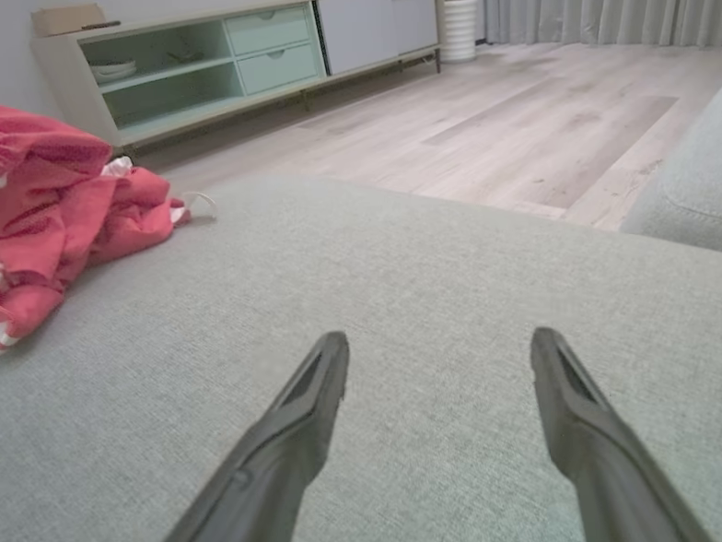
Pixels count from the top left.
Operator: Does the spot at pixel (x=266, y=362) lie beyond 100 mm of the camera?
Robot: Yep.
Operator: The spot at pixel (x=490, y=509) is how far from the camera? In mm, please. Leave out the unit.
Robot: 146
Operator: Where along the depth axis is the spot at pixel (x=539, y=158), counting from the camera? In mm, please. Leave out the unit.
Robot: 1457
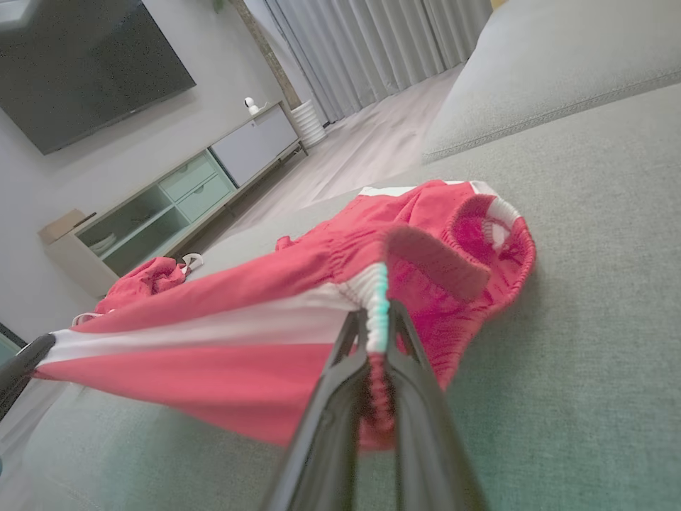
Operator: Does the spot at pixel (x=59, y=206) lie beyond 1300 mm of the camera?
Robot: Yep.
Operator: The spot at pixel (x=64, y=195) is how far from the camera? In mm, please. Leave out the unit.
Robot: 2087
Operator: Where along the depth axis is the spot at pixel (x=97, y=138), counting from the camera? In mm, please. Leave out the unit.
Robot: 2282
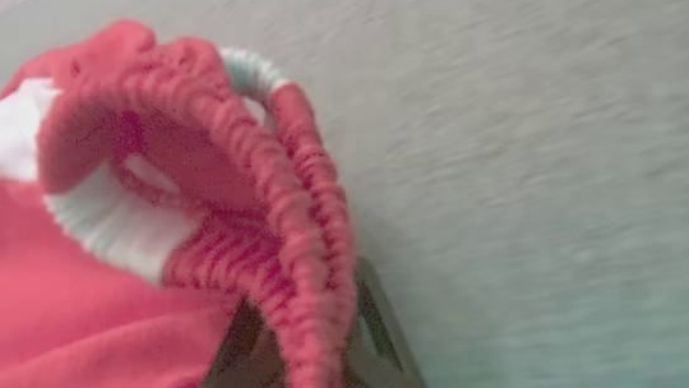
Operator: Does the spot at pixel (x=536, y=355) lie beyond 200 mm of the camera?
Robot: Nope.
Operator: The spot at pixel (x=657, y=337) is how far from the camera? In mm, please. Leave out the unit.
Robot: 89
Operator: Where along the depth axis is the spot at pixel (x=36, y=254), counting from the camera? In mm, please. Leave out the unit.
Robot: 142
